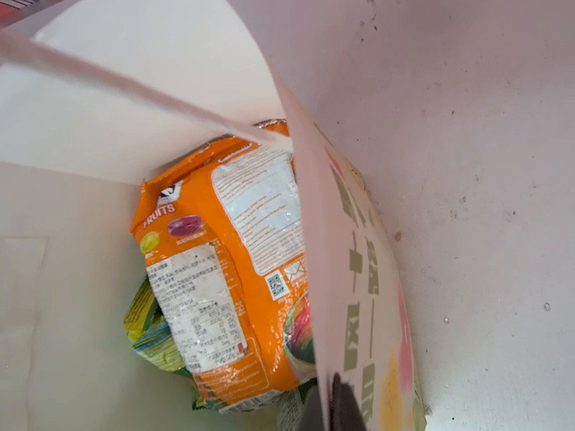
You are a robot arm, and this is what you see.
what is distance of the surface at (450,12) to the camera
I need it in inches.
12.9 inches from the camera.

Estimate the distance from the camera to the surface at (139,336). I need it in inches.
8.6 inches.

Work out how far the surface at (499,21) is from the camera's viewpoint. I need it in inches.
I'd estimate 12.2 inches.

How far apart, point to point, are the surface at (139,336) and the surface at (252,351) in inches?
The distance is about 2.7 inches.

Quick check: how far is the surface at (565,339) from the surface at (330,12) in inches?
Somewhere around 13.9 inches.

